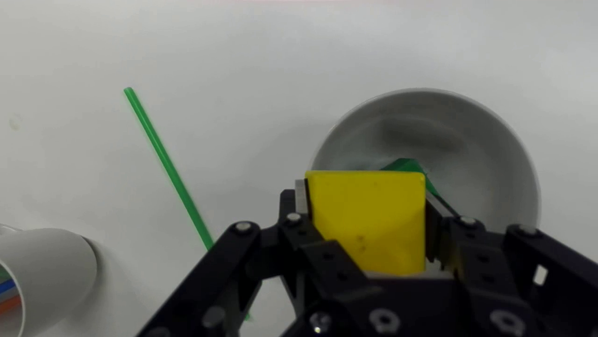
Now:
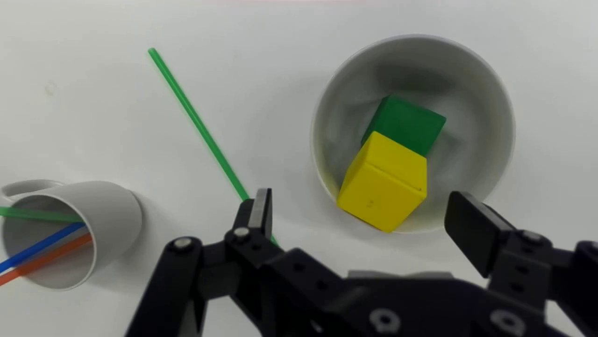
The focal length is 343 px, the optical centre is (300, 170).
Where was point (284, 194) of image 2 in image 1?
hidden
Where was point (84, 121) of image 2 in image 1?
[45, 161]
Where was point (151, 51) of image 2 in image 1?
[127, 91]
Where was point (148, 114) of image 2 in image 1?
[115, 158]
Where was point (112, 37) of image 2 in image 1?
[85, 74]
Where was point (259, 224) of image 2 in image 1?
on the gripper
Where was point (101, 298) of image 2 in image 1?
out of view
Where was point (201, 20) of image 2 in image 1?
[181, 63]
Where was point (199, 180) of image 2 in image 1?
[164, 233]
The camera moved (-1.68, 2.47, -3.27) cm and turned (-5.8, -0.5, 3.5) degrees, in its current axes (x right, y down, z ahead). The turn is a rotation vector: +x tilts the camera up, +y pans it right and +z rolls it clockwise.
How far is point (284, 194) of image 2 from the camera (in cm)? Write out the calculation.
In image 1: hidden, so can't triangulate
Estimated depth ≈ 36.6 cm
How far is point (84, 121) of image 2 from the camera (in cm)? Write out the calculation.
In image 1: (45, 161)
Lens distortion: small
Corrected for the turn = (45, 161) rotated by (5.8, 0.5, -3.5) degrees = (47, 142)
Shift in x = 47 - 84 = -37 px
Pixels from centre = 47 - 300 = -253 px
Depth = (focal length * move right - pixels from centre * move ahead) / shift = (343 * (-1.68) - (-253) * (-3.27)) / (-37) = (-576.24 - 827.31) / (-37) = -1403.55 / (-37) = 37.9 cm
